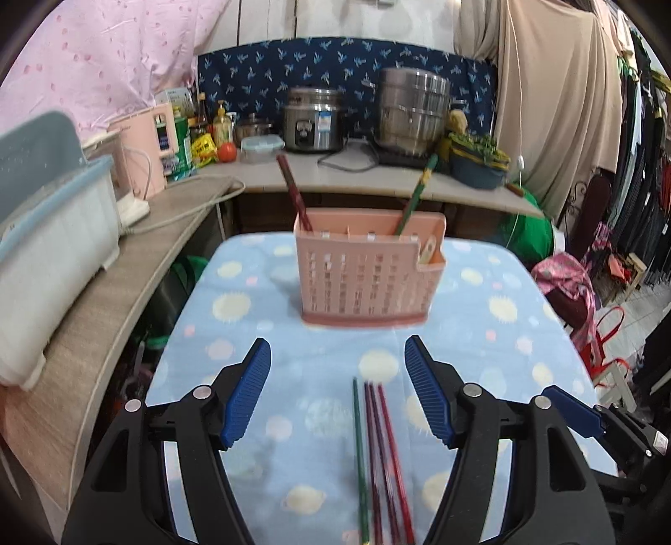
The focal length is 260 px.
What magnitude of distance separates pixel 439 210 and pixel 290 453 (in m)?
0.847

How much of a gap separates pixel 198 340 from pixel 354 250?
0.249m

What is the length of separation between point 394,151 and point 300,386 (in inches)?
32.55

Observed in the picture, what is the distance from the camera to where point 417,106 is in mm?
696

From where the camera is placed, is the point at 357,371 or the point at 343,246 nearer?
the point at 343,246

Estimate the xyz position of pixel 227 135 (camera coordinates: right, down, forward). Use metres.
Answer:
(-0.450, -0.565, 0.895)

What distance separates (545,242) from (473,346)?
3.038 feet

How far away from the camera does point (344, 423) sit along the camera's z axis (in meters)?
0.248

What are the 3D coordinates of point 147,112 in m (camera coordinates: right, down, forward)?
(-0.478, -0.404, 0.426)

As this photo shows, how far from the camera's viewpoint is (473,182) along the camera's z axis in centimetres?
76.9

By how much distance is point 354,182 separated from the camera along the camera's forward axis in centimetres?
69.0

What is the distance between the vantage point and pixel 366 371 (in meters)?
0.300

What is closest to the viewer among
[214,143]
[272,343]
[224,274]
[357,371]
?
[357,371]

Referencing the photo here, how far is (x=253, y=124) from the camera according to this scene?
92.3 cm

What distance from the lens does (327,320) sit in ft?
1.149

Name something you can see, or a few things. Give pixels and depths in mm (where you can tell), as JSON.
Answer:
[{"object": "blue dotted cloth", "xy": [503, 336], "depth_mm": 335}, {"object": "steel steamer", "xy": [411, 113], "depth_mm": 707}, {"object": "dark red chopstick", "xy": [294, 193], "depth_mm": 290}, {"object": "green chopstick", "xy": [415, 197], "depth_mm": 295}, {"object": "rice cooker", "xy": [315, 122], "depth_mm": 800}, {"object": "pink kettle", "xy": [143, 155]}]

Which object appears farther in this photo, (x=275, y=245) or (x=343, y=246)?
(x=275, y=245)

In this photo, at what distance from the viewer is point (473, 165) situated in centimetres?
71.9
